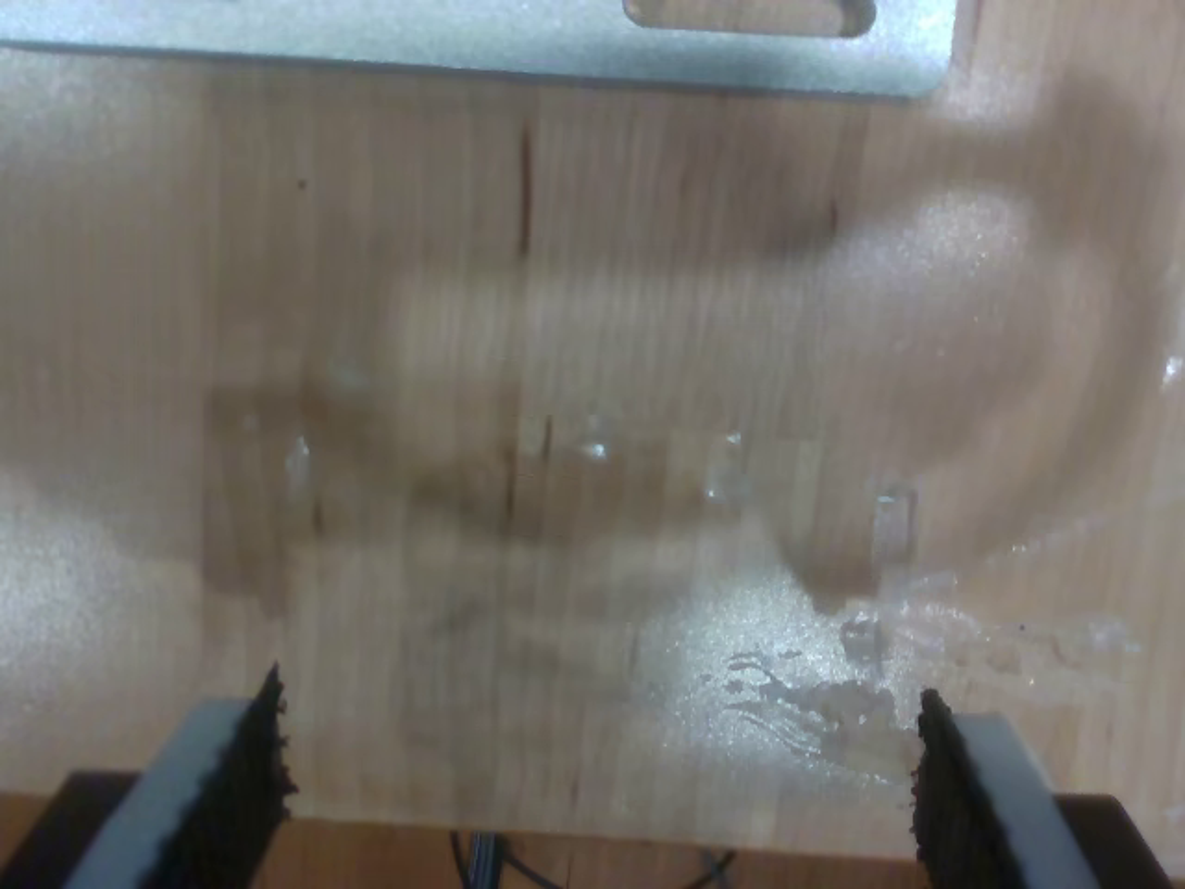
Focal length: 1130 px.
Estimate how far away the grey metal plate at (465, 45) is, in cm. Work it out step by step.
Actual span ~ 11.9 cm
Opposite edges: (32, 49), (950, 49)
Span in the image = 950 - 32 = 918 px
Distance from the camera = focal length * actual span / span in the image = 1130 * 11.9 / 918 = 14.6 cm
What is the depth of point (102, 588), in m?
0.169
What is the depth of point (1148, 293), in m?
0.160
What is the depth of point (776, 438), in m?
0.165
